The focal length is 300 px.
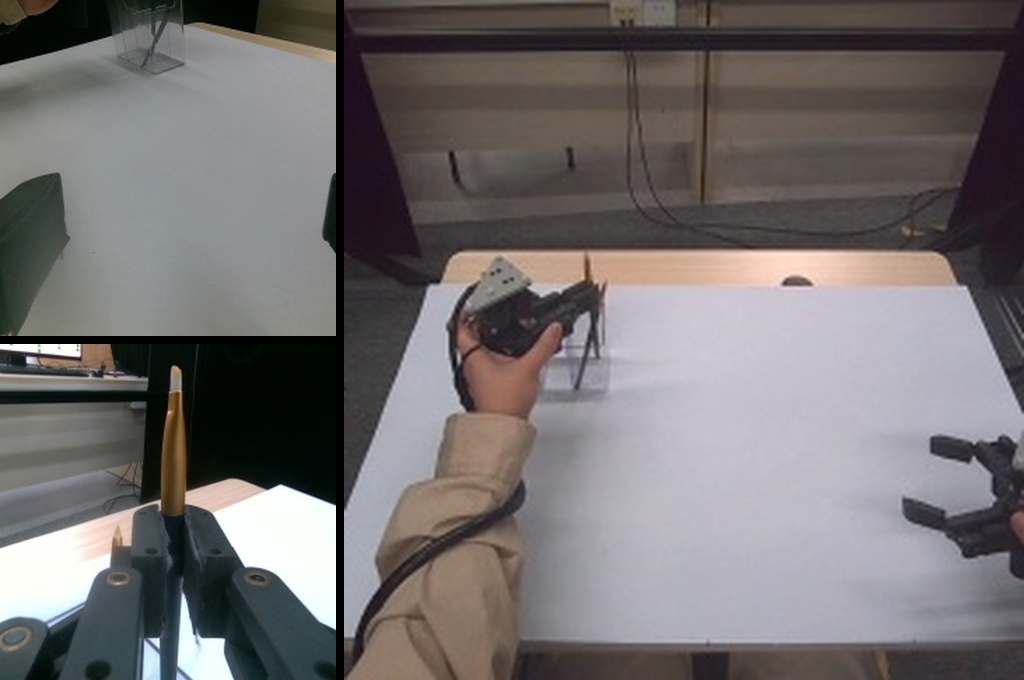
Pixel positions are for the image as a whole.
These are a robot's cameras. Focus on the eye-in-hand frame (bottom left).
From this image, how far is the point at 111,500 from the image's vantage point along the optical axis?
75.83 inches

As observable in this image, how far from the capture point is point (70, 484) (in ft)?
6.430

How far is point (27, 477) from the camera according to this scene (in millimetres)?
1403

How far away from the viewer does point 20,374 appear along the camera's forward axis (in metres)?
1.253

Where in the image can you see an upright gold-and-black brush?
[174, 455]

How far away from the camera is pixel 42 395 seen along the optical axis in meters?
0.901

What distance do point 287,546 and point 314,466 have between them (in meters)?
0.907

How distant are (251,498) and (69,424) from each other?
1.191 m

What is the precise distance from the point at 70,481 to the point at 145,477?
75.5cm

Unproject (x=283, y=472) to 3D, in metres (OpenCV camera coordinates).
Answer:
(0.471, -0.165, 1.292)

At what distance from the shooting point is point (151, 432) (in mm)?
1341

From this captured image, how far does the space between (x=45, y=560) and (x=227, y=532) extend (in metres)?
0.240

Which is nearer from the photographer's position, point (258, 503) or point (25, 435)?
point (258, 503)

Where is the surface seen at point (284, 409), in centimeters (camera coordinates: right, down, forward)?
(45.9, -40.9, 124.2)

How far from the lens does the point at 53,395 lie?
3.043 feet

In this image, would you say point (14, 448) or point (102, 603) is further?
point (14, 448)

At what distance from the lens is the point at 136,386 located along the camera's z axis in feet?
5.230

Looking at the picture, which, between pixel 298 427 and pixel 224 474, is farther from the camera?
pixel 224 474
